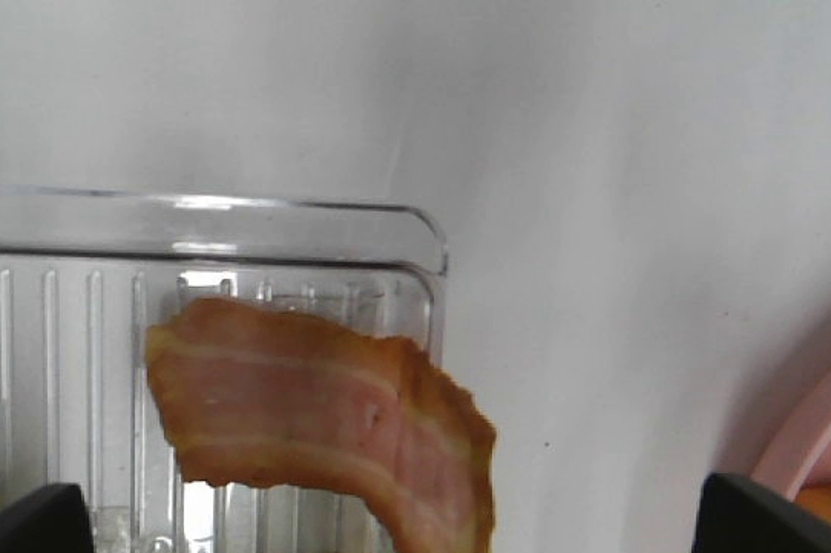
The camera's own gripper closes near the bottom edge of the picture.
Expressed in the hand's own frame, the displacement to the tray at pixel (40,284) is 0.089 m left, 0.015 m up and 0.086 m forward.
